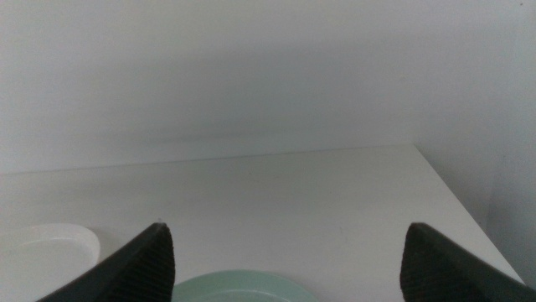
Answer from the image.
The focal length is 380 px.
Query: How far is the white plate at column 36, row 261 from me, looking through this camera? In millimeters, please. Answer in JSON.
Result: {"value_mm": 435}
